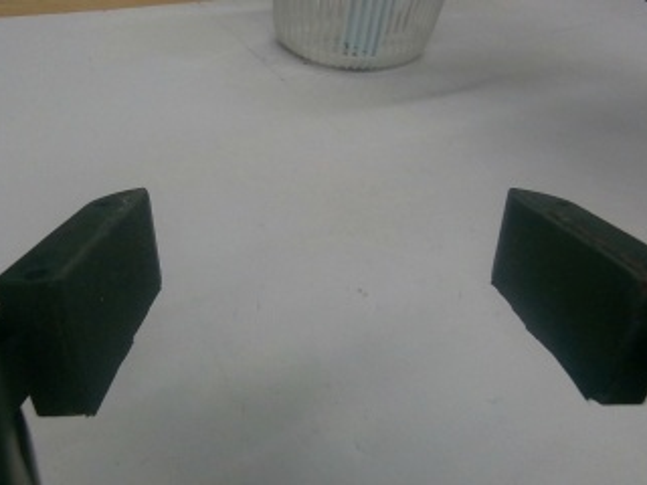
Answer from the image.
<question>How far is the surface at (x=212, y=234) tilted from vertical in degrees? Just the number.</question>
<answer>90</answer>
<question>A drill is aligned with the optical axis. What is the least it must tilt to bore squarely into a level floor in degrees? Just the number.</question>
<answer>44</answer>
